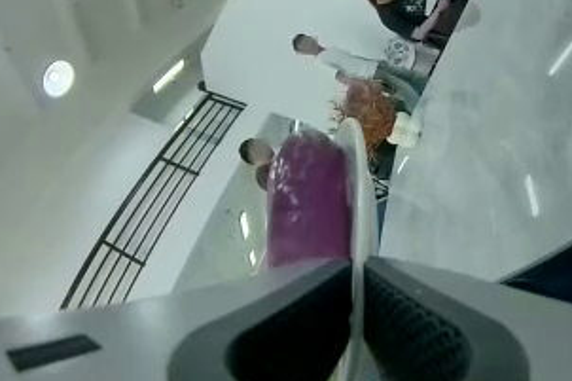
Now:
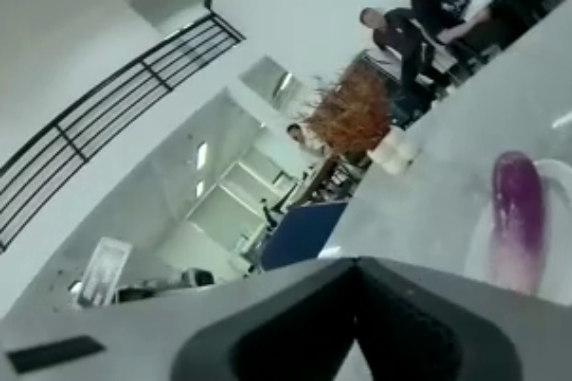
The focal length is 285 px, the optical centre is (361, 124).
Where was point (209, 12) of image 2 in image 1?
[205, 93]
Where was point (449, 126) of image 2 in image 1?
[444, 96]
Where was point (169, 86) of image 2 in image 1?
[194, 171]
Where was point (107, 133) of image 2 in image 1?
[152, 234]
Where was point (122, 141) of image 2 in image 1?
[170, 234]
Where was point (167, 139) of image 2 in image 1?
[209, 220]
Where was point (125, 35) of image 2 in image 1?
[137, 140]
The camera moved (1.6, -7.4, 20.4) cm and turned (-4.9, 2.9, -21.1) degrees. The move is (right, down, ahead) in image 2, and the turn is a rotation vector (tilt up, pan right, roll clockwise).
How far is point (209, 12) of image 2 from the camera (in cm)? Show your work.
In image 1: (205, 93)
Lens distortion: too large to triangulate
Depth by eye ≈ 502.9 cm
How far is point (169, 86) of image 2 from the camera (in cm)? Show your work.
In image 1: (194, 171)
Lens distortion: too large to triangulate
Depth by eye ≈ 400.1 cm
